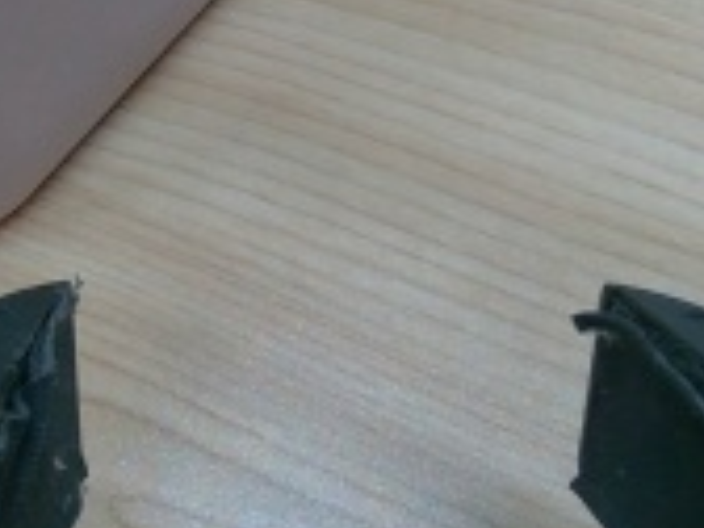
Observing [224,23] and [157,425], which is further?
[224,23]

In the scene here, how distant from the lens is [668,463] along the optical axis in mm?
84

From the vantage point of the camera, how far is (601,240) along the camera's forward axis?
0.503ft

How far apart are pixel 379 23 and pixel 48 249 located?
7.9 cm

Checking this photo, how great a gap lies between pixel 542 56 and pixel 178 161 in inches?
2.83

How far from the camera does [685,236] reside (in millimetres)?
154

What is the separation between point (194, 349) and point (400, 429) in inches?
1.32

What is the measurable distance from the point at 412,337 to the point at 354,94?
0.172ft

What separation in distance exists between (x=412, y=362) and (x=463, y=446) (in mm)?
15

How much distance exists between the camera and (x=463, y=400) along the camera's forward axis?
136mm

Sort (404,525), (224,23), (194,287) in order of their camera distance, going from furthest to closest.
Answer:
(224,23), (194,287), (404,525)

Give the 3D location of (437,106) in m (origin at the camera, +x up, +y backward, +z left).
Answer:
(0.029, -0.170, -0.015)

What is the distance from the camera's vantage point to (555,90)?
173 mm

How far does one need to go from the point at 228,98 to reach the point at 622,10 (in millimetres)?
79

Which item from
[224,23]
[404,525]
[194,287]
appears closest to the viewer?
[404,525]

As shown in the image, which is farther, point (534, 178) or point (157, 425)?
point (534, 178)

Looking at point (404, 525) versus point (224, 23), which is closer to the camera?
point (404, 525)

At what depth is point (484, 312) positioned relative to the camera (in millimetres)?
145

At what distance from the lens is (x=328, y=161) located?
16.2 centimetres

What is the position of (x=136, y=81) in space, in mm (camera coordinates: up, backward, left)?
(35, -171, 41)

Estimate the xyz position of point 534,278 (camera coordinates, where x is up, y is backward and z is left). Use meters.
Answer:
(-0.002, -0.149, -0.028)

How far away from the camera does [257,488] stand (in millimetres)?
127

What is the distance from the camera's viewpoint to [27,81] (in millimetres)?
136
